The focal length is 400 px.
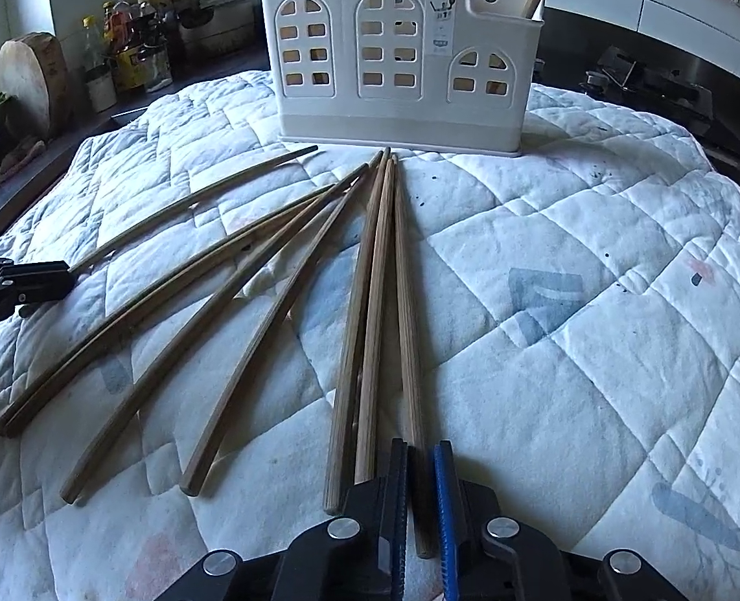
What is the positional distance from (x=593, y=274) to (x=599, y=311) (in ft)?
0.085

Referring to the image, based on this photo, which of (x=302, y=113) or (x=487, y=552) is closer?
(x=487, y=552)

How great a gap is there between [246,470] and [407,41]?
0.840 ft

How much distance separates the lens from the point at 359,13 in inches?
8.40

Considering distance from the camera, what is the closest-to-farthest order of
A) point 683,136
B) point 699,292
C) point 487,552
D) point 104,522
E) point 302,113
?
point 487,552
point 104,522
point 699,292
point 302,113
point 683,136

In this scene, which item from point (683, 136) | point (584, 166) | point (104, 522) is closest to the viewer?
point (104, 522)

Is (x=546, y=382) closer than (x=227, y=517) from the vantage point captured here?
No

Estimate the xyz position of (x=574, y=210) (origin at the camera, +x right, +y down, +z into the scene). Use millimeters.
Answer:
(122, -58, 217)

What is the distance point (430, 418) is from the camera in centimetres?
13.2

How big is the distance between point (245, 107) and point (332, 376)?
0.359m

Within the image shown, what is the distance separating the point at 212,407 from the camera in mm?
140

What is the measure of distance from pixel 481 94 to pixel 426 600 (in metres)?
0.279

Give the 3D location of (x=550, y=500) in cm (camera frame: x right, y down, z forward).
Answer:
(5.8, 6.4, 10.7)

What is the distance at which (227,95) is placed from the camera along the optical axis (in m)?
0.438

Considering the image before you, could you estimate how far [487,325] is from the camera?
0.160 meters

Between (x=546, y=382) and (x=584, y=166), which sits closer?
(x=546, y=382)

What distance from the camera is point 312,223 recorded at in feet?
0.693

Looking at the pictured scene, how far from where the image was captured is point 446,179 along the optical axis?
243 millimetres

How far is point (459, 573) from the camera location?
0.205 ft

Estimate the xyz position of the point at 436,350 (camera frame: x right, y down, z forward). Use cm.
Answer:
(2.6, 1.9, 15.3)

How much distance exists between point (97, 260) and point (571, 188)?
0.316 meters

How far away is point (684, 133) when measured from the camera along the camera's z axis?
1.143 ft

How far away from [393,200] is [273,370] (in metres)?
0.118
